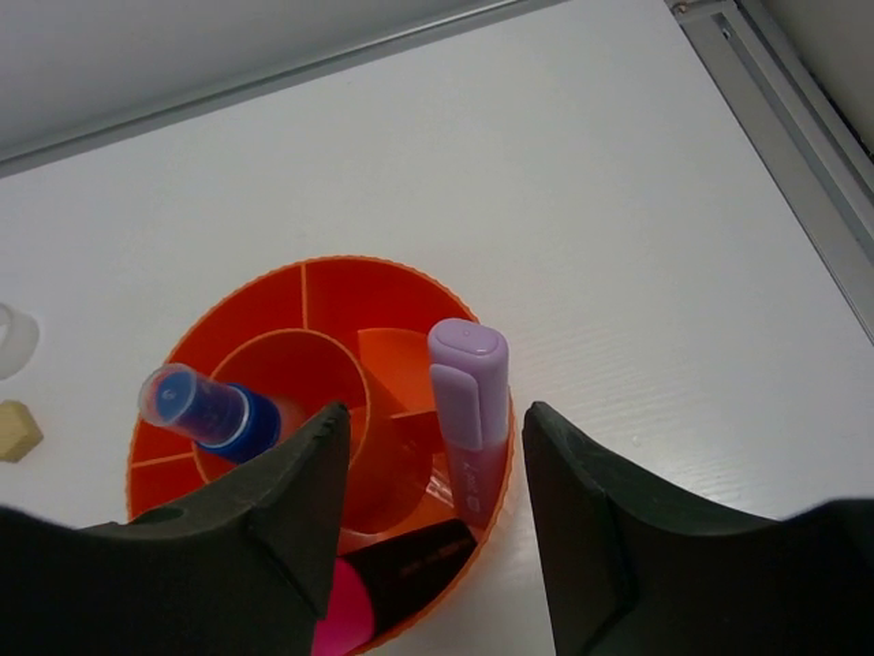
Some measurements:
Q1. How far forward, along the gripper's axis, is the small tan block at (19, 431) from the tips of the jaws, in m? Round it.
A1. Around 0.09 metres to go.

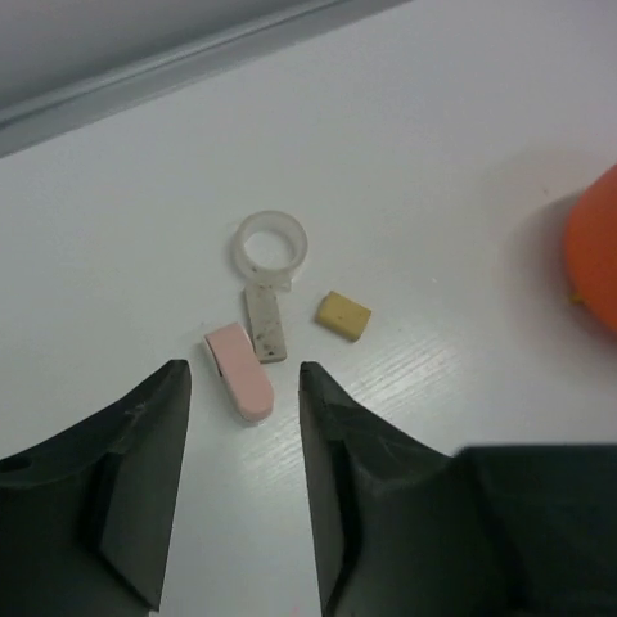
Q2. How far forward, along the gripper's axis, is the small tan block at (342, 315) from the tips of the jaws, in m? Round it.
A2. Around 0.13 metres to go.

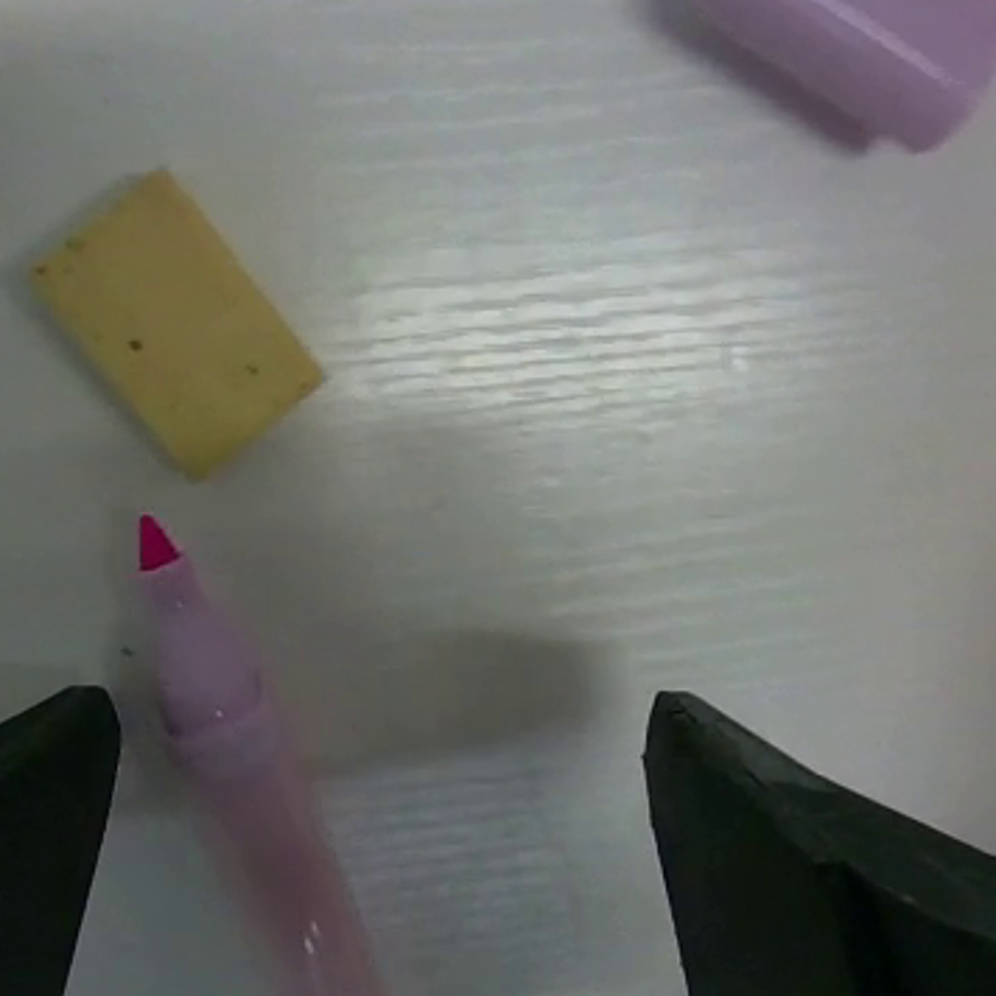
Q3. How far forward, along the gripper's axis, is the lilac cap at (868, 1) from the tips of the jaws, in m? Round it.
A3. Around 0.06 metres to go.

